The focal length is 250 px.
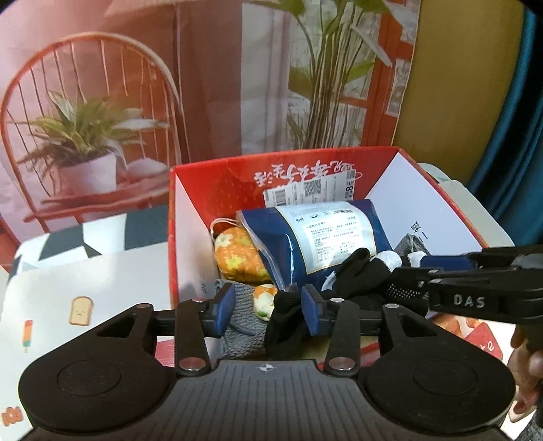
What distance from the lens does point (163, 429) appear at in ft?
0.116

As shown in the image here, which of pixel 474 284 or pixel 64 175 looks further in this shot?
pixel 64 175

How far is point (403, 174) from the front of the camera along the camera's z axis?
1.009ft

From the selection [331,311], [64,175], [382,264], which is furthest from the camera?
[64,175]

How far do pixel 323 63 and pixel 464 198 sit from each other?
0.422 meters

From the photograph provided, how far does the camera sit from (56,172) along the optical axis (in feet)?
1.230

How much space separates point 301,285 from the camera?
237mm

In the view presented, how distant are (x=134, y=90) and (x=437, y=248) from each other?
1.663 feet

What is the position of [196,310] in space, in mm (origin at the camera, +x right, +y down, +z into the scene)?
(-29, 32, 93)

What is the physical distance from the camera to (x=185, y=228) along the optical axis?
0.233 metres

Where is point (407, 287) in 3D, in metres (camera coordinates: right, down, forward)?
(0.120, 0.052, 0.195)

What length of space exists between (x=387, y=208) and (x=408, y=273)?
15.4 centimetres

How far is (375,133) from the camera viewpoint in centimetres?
54.9

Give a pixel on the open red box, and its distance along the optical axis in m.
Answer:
(183,217), 0.239 m

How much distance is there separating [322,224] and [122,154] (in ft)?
1.299

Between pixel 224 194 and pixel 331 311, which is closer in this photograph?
pixel 331 311

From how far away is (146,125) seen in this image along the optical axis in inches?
15.48

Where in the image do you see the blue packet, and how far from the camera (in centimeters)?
(325, 237), 25.2 centimeters

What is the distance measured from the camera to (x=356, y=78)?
43.7 centimetres
